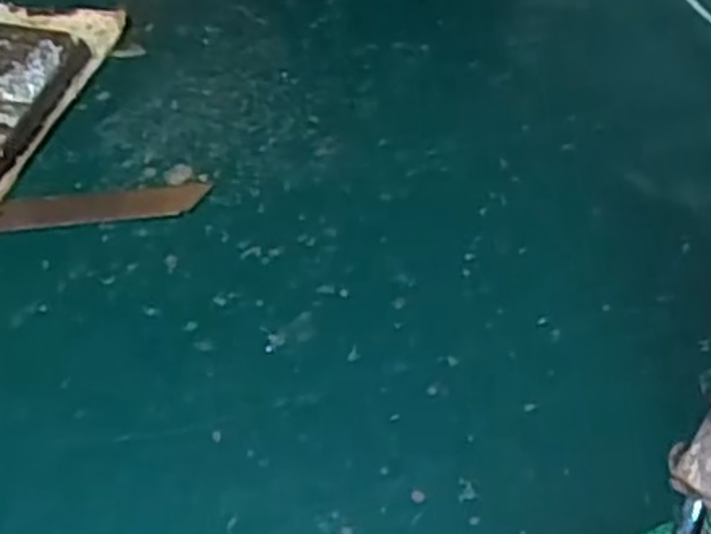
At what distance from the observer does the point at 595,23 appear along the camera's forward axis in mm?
432

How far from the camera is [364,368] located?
1.029 ft

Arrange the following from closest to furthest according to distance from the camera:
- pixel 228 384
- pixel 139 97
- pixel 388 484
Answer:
pixel 388 484 → pixel 228 384 → pixel 139 97

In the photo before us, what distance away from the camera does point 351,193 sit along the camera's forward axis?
14.61 inches

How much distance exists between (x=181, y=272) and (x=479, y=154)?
0.428 feet

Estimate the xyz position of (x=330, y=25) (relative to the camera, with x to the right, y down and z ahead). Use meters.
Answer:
(-0.012, -0.121, 0.457)

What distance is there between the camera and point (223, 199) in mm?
381

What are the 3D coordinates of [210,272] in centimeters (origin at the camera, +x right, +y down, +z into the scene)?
(-5.5, 0.2, 35.5)

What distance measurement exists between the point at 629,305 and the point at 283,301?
0.415ft

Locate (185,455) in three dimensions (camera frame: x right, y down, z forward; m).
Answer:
(-0.056, 0.062, 0.303)

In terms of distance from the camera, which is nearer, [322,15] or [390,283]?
[390,283]

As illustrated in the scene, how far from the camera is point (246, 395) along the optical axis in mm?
314

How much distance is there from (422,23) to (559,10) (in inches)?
2.67

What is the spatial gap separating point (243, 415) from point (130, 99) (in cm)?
19.1

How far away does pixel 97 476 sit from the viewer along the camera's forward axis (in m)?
0.302

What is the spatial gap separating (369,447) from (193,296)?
0.097 m

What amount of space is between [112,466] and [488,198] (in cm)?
17.1

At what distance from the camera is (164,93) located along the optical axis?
1.424 ft

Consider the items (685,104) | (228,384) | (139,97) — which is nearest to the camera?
(228,384)

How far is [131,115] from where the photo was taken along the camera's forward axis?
0.426 m

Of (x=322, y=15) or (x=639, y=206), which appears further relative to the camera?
(x=322, y=15)

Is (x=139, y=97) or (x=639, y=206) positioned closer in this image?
(x=639, y=206)

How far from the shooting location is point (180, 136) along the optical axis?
412 millimetres
